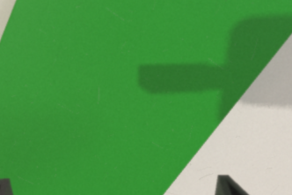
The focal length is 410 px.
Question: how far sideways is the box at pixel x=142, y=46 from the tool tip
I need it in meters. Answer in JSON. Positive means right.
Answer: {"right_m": 0.013}

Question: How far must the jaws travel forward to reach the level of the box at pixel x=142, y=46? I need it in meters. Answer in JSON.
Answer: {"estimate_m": 0.079}

